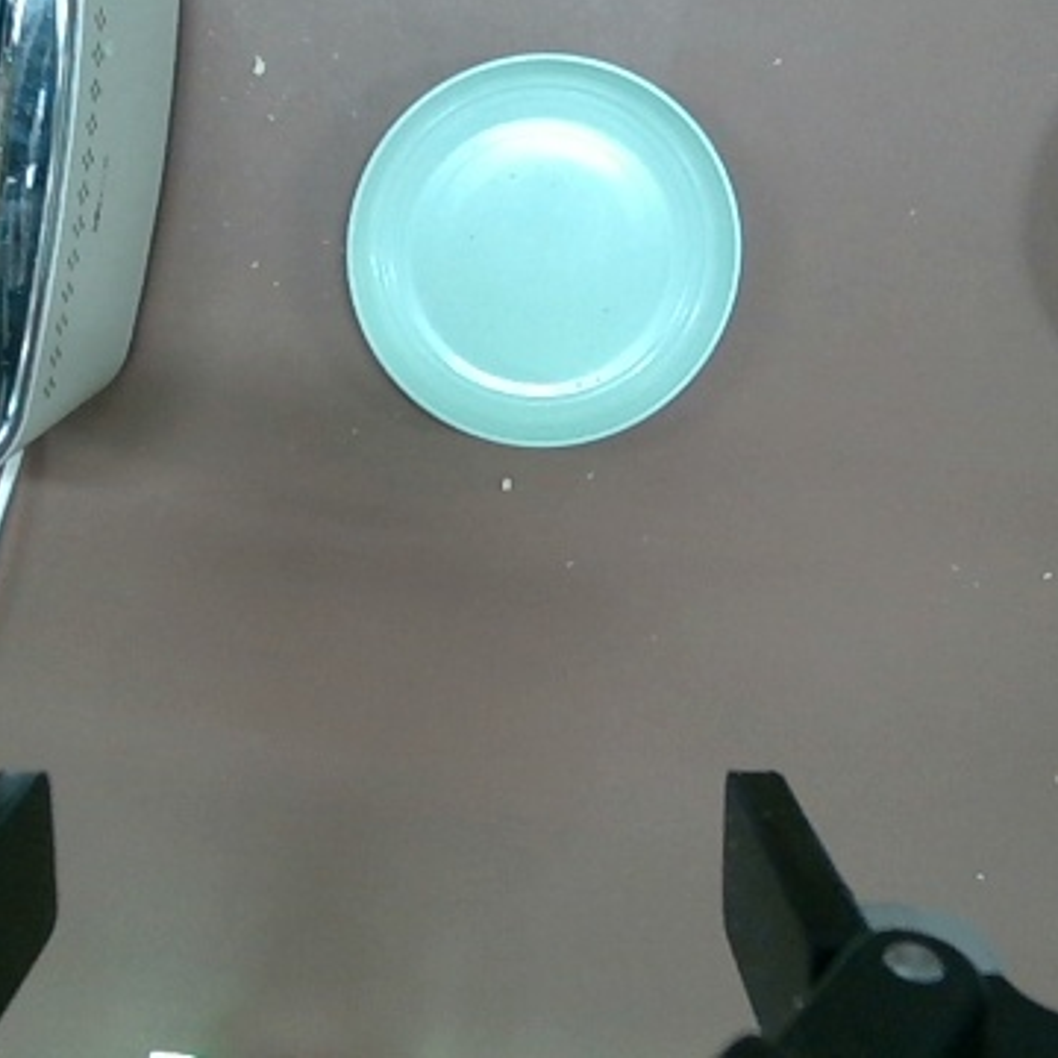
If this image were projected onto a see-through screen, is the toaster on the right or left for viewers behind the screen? right
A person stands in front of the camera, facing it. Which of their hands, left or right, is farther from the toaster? left
